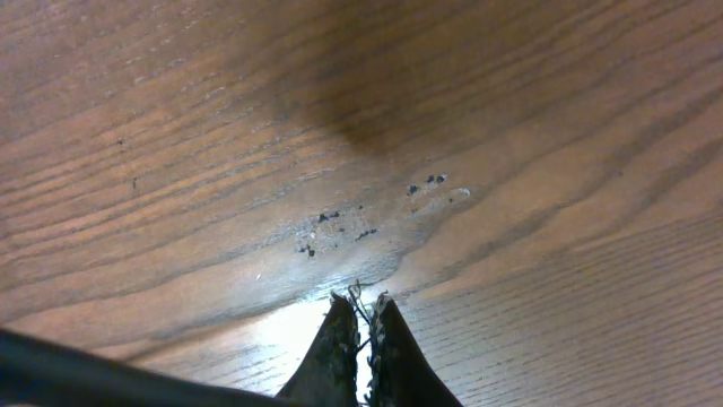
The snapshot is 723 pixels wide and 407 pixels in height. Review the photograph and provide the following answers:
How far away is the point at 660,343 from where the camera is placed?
0.568 ft

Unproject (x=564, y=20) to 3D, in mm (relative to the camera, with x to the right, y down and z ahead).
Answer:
(84, -74, 148)

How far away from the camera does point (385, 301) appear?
171 millimetres

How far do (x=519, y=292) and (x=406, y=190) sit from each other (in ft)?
0.23

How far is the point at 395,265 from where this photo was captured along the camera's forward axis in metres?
0.17

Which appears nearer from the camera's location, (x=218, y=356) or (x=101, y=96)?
(x=101, y=96)

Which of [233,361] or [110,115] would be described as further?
[233,361]

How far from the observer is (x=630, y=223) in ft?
0.53

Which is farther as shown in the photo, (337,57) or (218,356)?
(218,356)

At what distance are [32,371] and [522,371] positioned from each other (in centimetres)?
24.2

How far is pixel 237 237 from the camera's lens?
0.549ft

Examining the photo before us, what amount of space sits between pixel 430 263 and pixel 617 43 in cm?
12.0

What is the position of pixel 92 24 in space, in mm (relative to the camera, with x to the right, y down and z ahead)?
(-111, -74, 151)

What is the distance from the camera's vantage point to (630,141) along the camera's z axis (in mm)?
156

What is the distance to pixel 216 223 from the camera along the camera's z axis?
16.6 cm

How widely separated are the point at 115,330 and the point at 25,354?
0.157 ft

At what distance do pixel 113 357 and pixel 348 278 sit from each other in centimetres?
12.4

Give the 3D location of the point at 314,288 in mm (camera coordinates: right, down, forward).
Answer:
(-20, 41, 171)

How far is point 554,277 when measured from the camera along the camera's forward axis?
16.8 cm

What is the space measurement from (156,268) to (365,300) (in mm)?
99

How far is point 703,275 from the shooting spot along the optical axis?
16.7 cm
